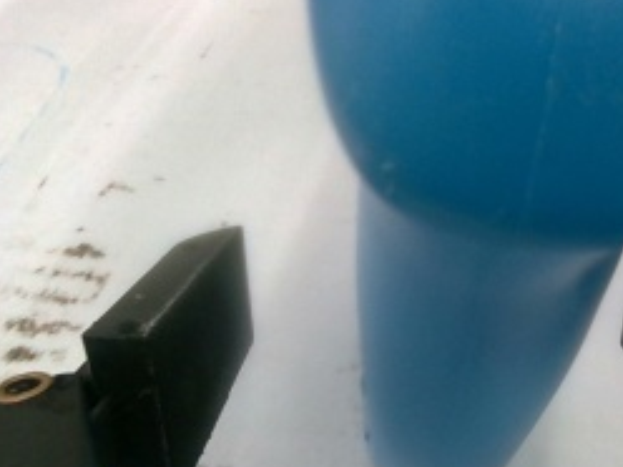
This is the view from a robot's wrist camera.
| the point at x=257, y=252 observed depth | 9in |
| depth of the point at x=237, y=51 | 12in |
| camera range to the point at x=23, y=362 | 8in |
| the point at x=13, y=405 distance from lens | 3in |
| line length the point at x=28, y=297 to the point at x=237, y=51 | 6in |
